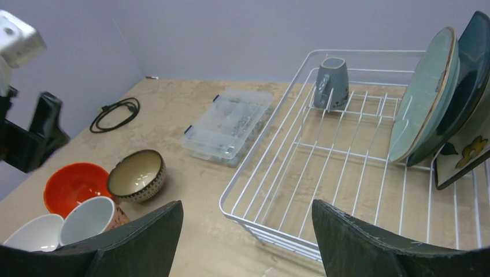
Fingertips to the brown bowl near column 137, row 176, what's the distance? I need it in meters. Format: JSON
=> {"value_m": 0.439}
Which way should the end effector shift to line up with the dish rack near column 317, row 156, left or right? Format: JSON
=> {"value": "right"}
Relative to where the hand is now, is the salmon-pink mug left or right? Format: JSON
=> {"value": "left"}
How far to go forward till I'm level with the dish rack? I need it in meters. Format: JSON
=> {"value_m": 0.248}
